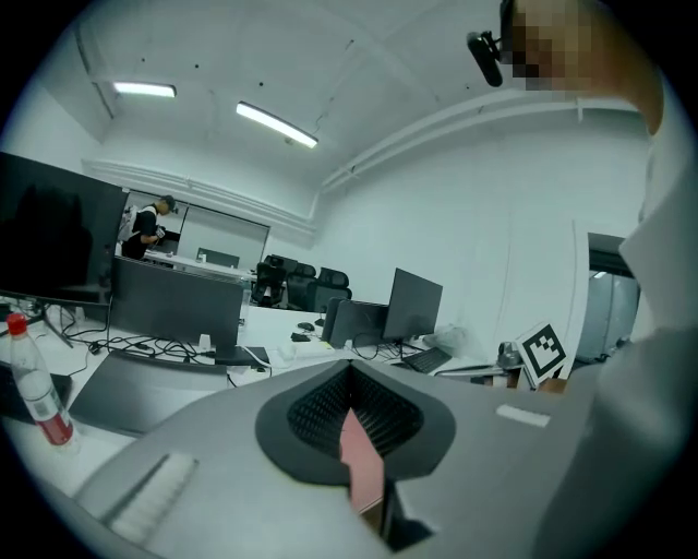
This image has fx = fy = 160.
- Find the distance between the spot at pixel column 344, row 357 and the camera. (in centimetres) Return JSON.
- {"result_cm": 71.5}
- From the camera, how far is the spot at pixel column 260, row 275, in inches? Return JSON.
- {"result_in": 99.7}
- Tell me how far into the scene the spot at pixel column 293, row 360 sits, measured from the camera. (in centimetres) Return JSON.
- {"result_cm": 58.1}
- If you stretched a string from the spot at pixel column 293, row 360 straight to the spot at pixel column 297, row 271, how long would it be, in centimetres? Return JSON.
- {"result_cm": 164.8}
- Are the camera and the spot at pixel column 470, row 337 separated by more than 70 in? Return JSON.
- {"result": false}
